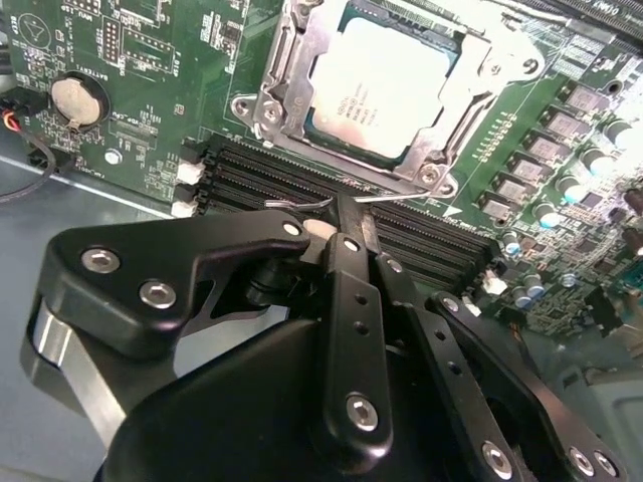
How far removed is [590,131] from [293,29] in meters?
0.12

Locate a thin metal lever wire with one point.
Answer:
[298, 207]

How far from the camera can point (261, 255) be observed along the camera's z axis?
3.96 inches

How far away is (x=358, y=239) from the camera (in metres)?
0.13

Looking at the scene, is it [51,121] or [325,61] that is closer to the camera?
[325,61]

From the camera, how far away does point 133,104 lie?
0.17m

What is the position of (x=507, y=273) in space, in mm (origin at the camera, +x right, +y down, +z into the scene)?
(85, 16, 180)

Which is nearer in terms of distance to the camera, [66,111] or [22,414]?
[22,414]

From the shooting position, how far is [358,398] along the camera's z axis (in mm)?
65

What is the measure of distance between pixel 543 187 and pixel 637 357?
3.87 inches

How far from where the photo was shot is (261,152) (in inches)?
6.96

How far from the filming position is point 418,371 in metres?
0.09

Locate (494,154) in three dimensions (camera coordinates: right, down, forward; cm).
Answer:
(7.3, -3.5, 16.5)

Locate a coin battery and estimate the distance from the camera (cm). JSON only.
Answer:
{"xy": [73, 97], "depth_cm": 16.4}

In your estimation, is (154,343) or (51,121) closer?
(154,343)

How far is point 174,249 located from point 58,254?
0.02m

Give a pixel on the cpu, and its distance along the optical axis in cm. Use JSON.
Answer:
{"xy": [387, 85], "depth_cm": 14.5}

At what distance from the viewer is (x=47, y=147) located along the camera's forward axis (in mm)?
172

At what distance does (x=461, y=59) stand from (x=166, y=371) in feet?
0.44

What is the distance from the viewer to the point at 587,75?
0.468 feet
